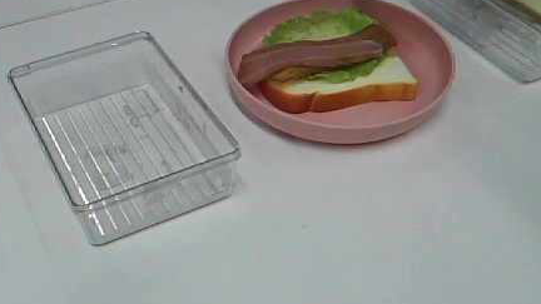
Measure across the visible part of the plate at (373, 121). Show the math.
True size ≈ 20.6 cm
Opposite edges: (227, 70), (455, 70)
Size in pixels = 455 − 227 = 228 px
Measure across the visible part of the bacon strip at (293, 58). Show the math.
True size ≈ 15.0 cm
Opposite edges: (238, 69), (395, 39)
Size in pixels = √((395 − 238)² + (69 − 39)²) = 160 px
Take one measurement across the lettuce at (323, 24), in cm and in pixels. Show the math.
True size ≈ 9.8 cm
Opposite edges: (273, 29), (374, 20)
Size in pixels = √((374 − 273)² + (29 − 20)²) = 101 px
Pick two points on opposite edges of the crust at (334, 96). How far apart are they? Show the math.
True size ≈ 13.6 cm
Opposite edges: (265, 96), (415, 98)
Size in pixels = √((415 − 265)² + (98 − 96)²) = 150 px
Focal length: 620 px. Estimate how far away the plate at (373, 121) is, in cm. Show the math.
Depth = focal length × true size / size in pixels = 620 × 20.6 / 228 = 56.0 cm
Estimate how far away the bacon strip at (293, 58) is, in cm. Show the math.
Depth = focal length × true size / size in pixels = 620 × 15.0 / 160 = 58.1 cm
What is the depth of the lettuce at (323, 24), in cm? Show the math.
Depth = focal length × true size / size in pixels = 620 × 9.8 / 101 = 60.2 cm
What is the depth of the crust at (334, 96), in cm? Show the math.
Depth = focal length × true size / size in pixels = 620 × 13.6 / 150 = 56.2 cm
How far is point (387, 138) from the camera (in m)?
0.531
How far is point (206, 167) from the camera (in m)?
0.457
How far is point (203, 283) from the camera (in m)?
0.443
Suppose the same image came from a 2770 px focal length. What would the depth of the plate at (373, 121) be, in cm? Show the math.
Depth = focal length × true size / size in pixels = 2770 × 20.6 / 228 = 250.3 cm
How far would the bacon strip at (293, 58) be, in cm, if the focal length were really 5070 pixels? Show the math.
Depth = focal length × true size / size in pixels = 5070 × 15.0 / 160 = 475.3 cm
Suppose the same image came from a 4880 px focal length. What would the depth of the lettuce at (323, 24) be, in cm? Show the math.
Depth = focal length × true size / size in pixels = 4880 × 9.8 / 101 = 473.5 cm
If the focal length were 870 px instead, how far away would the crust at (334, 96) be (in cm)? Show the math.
Depth = focal length × true size / size in pixels = 870 × 13.6 / 150 = 78.9 cm
